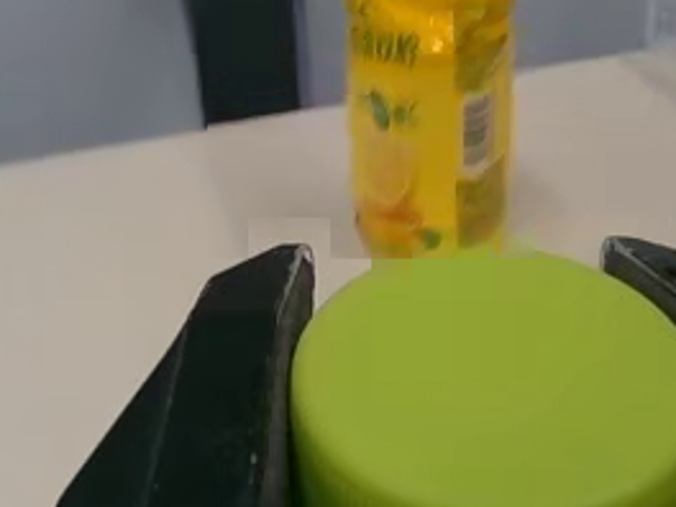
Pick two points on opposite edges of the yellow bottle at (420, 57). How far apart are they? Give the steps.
Real size ≈ 6.2 cm
Opposite edges: (349, 57), (513, 57)
Size in the image = 513 - 349 = 164 px
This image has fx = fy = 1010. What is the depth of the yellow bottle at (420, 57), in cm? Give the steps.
Distance from the camera = focal length * real size / size in the image = 1010 * 6.2 / 164 = 38.2 cm
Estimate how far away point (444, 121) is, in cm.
37.4
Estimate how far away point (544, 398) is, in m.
0.072
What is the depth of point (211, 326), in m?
0.076
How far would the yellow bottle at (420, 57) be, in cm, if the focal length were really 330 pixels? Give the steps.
Distance from the camera = focal length * real size / size in the image = 330 * 6.2 / 164 = 12.5 cm
